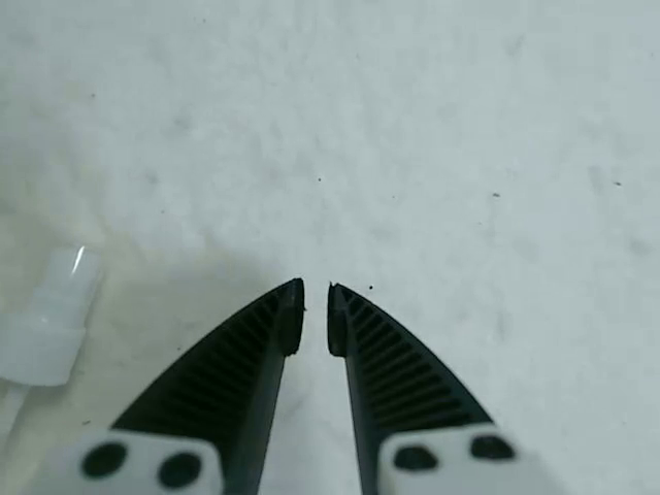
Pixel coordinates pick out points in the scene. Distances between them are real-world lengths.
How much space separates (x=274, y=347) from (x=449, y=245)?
75mm

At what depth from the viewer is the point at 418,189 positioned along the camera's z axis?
0.160 m

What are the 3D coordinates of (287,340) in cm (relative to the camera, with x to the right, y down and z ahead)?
(-1.4, 2.4, 12.2)

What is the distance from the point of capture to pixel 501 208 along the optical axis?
6.34 inches

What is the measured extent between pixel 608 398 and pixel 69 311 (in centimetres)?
18.0

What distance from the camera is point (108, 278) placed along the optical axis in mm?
150

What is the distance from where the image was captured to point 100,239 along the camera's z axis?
0.151 m

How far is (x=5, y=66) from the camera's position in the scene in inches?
6.02

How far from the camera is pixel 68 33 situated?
0.155 metres

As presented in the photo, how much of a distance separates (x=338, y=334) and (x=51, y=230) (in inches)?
3.96

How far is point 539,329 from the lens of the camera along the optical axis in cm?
15.9

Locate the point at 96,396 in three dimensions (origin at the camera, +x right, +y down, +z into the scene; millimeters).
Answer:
(-77, 47, 148)

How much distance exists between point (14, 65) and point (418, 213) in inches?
5.63

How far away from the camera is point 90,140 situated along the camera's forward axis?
153 millimetres

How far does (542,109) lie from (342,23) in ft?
0.250

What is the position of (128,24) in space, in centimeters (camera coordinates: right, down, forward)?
(-7.1, -7.5, 15.6)

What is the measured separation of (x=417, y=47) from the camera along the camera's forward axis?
0.162 m

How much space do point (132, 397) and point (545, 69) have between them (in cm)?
17.8
